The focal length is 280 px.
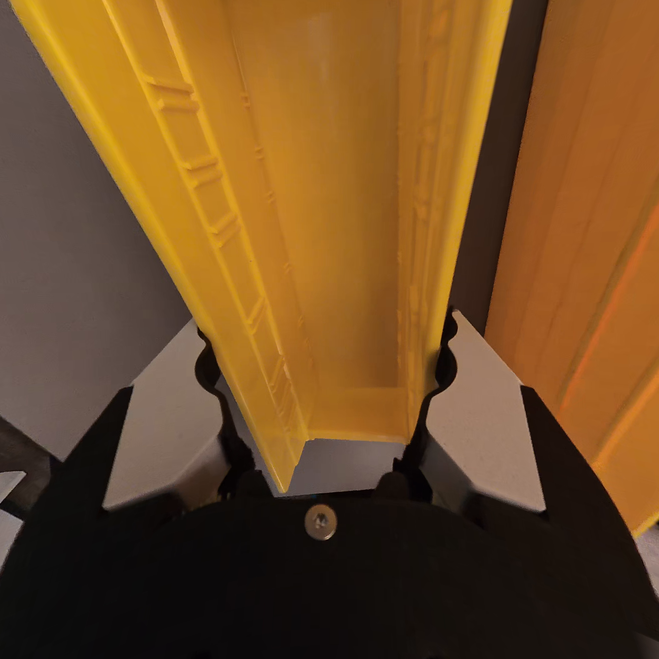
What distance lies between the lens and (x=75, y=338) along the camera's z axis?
0.804 ft

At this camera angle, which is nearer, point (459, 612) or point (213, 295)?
point (459, 612)

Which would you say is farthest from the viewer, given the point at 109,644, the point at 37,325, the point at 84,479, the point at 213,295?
the point at 37,325

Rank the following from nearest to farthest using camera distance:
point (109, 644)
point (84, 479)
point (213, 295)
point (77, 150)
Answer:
point (109, 644) < point (84, 479) < point (213, 295) < point (77, 150)

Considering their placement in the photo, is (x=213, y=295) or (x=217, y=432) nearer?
(x=217, y=432)

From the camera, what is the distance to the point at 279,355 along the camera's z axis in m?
0.179

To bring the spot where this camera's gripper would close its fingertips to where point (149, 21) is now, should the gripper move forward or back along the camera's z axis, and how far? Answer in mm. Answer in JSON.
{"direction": "back", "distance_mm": 64}

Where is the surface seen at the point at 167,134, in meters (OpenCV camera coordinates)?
(-0.055, -0.066, 0.093)

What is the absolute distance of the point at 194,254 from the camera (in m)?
0.104

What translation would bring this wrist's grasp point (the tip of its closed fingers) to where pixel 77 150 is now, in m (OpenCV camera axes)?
(-0.150, -0.093, 0.013)

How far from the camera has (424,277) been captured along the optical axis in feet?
0.375

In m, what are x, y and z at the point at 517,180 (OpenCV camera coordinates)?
(0.117, -0.093, 0.172)

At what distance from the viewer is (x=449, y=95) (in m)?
0.080

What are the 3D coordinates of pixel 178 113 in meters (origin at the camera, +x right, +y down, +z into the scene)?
(-0.054, -0.077, 0.098)

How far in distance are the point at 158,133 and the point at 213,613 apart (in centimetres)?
12.3

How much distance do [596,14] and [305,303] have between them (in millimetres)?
192

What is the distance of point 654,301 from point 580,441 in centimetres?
7.8

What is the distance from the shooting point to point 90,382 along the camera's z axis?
0.276 metres

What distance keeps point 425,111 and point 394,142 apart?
0.176 feet

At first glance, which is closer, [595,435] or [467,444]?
[467,444]

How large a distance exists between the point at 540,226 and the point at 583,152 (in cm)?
3.9

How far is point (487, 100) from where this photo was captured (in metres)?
0.068

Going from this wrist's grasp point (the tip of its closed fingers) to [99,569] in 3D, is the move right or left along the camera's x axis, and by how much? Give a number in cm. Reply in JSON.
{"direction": "left", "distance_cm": 3.9}

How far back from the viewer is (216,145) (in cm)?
11.9

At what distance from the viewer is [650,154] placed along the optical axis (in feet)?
0.303

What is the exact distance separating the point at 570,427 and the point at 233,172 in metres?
0.210

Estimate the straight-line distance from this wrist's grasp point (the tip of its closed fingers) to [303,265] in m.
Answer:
0.058
